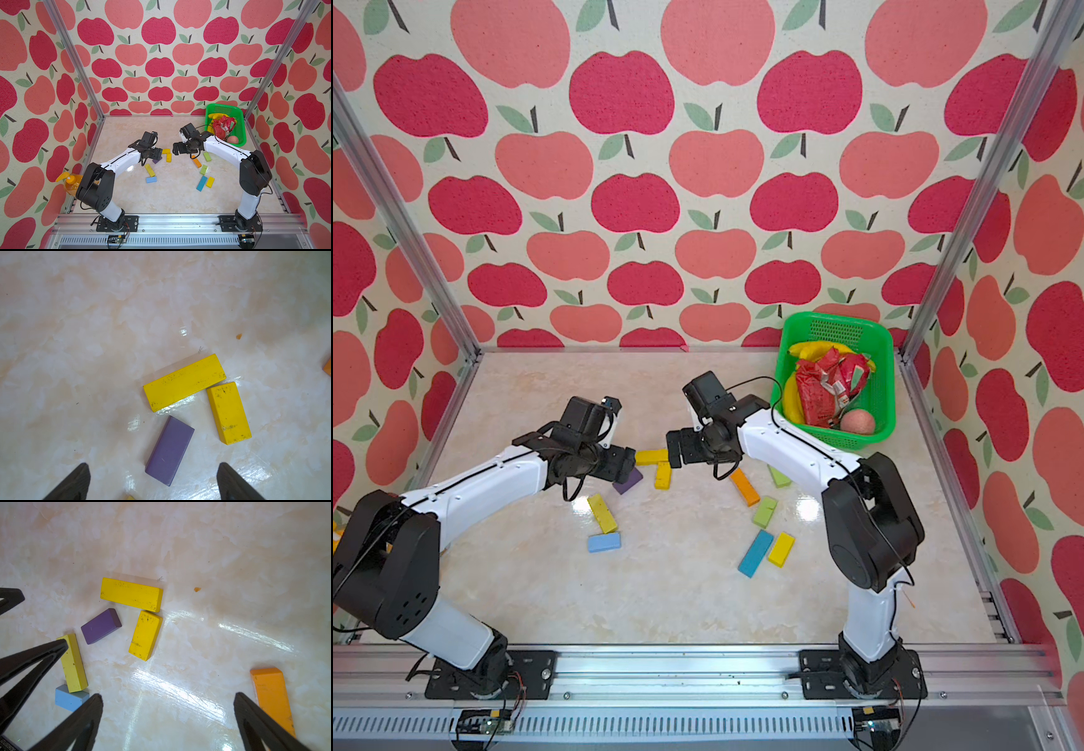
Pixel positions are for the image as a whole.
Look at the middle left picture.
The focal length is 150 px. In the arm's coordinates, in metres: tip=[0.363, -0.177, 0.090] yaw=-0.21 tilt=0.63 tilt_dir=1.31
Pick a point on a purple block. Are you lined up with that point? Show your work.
Purple block: at (169, 450)
Going straight down, the gripper lands at: (152, 443)
Error right in the image ≈ 0.016 m
Error up in the image ≈ -0.005 m
Image right, in the arm's axes = (cos(yaw), sin(yaw)) = (cos(-0.21), sin(-0.21)) = (0.978, -0.208)
Image up, in the arm's axes = (-sin(yaw), cos(yaw)) = (0.208, 0.978)
Move = error right * image right + error up * image up = 0.016 * (0.978, -0.208) + (-0.005) * (0.208, 0.978) = (0.015, -0.008) m
Goal = tip + move = (0.363, -0.177) + (0.015, -0.008) = (0.378, -0.185) m
Distance to move = sqrt(0.015^2 + (-0.008)^2) = 0.017 m
Lined up (within 0.02 m)? 0.017 < 0.02, so yes
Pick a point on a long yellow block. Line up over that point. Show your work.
Long yellow block: at (184, 382)
Going straight down, the gripper lands at: (152, 443)
Error right in the image ≈ 0.035 m
Error up in the image ≈ 0.063 m
Image right, in the arm's axes = (cos(yaw), sin(yaw)) = (cos(-0.21), sin(-0.21)) = (0.978, -0.208)
Image up, in the arm's axes = (-sin(yaw), cos(yaw)) = (0.208, 0.978)
Move = error right * image right + error up * image up = 0.035 * (0.978, -0.208) + 0.063 * (0.208, 0.978) = (0.047, 0.054) m
Goal = tip + move = (0.363, -0.177) + (0.047, 0.054) = (0.410, -0.123) m
Distance to move = sqrt(0.047^2 + 0.054^2) = 0.072 m
Lined up before moving (within 0.02 m)? 0.072 >= 0.02, so no
